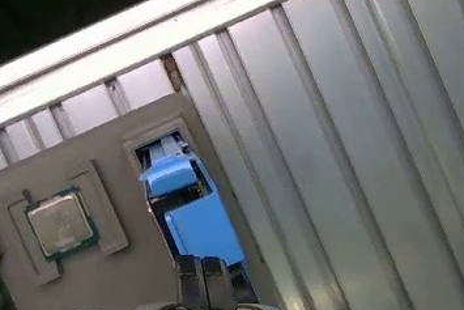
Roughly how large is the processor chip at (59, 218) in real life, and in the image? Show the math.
True size ≈ 3.6 cm
Edge pixels: (50, 197), (72, 250)
Size in the image = √((72 − 50)² + (250 − 197)²) = 57 px
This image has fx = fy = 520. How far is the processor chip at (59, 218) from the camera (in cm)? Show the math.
Distance = focal length × true size / size in the image = 520 × 3.6 / 57 = 32.8 cm
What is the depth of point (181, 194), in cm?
18.6
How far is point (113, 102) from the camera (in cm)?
34.1
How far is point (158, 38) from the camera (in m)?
0.341
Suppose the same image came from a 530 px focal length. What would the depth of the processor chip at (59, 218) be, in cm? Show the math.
Distance = focal length × true size / size in the image = 530 × 3.6 / 57 = 33.5 cm
